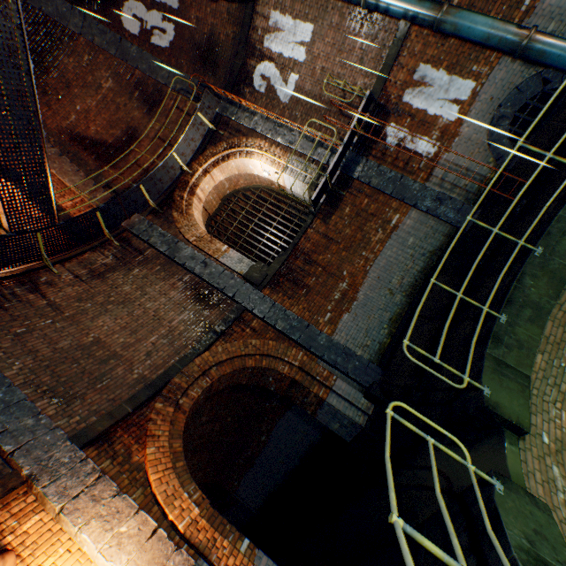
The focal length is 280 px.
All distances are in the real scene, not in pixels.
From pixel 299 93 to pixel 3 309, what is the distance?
33.5 feet

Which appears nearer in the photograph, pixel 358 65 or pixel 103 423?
pixel 103 423

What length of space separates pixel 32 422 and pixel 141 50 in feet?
39.9

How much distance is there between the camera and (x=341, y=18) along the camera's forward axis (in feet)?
26.9

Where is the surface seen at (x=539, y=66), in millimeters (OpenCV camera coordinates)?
(6135, -5181, 6781)

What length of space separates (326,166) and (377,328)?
217 inches

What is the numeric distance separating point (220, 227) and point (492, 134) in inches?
436

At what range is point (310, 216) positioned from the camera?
371 inches

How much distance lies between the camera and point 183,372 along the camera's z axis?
6.56 metres

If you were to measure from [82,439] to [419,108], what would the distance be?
11170 millimetres

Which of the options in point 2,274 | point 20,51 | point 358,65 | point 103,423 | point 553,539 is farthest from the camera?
point 358,65

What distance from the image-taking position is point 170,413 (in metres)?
5.76

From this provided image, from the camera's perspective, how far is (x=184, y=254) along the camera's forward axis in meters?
8.98

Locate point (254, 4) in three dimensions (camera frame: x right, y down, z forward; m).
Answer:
(-0.92, -8.92, 9.08)

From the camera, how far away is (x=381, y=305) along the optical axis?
8555 millimetres

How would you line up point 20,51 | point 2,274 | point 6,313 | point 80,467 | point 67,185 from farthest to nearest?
point 67,185
point 2,274
point 6,313
point 20,51
point 80,467

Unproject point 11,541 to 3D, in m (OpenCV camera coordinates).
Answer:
(-3.30, 3.14, 3.44)

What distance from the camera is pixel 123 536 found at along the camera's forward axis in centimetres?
385

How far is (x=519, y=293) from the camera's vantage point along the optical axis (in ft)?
16.3

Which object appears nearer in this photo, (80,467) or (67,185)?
(80,467)

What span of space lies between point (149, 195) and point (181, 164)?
163cm

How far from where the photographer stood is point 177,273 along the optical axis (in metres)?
8.77

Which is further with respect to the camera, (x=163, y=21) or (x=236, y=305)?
(x=163, y=21)
